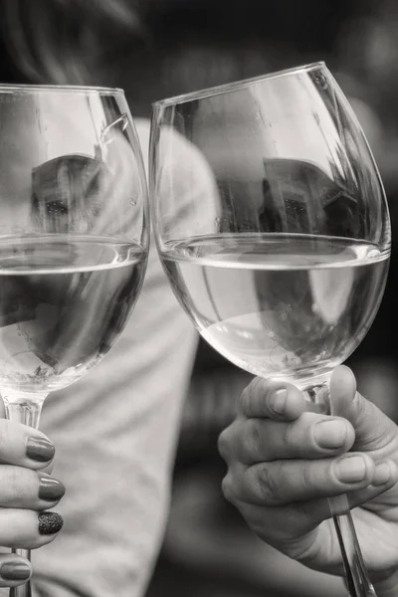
length estimate for the glass stem at [342, 510] = 0.088 m
the clinking wine glass at [277, 234] - width = 0.086 m
the clinking wine glass at [277, 234] longest visible dimension = 0.198 m
the glass rim at [234, 85] measured length = 0.067 m
